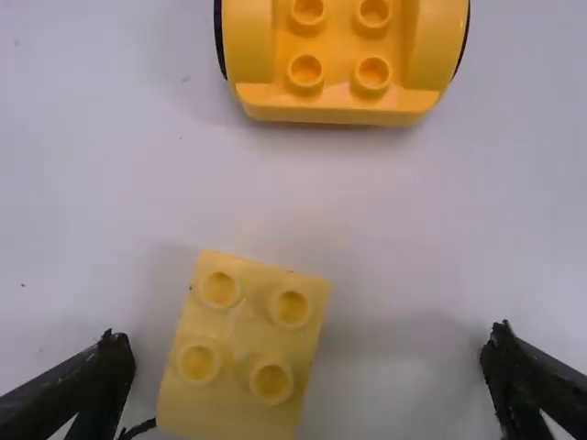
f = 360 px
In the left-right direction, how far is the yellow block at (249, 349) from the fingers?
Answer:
0.5 inches to the left
